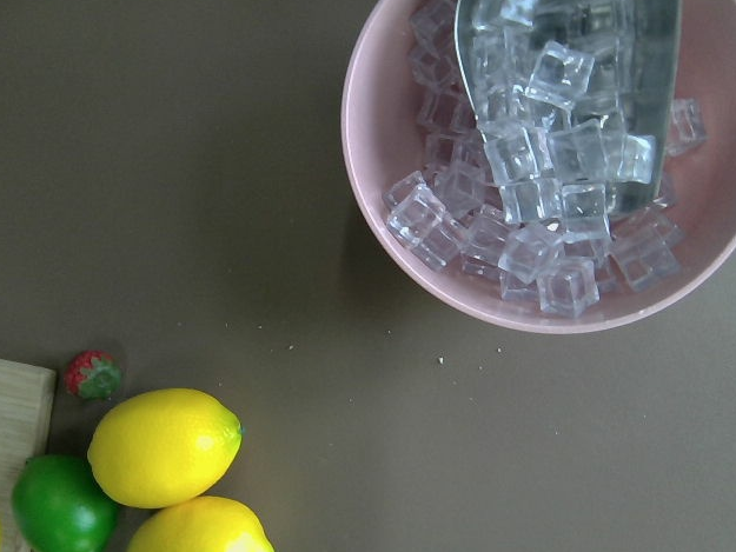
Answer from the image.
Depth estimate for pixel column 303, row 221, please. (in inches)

Depth: 14.2 in.

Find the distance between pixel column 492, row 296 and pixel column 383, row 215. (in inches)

About 3.0 in.

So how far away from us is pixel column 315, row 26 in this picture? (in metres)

0.363 m or so.

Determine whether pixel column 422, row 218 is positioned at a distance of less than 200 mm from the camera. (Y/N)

N.

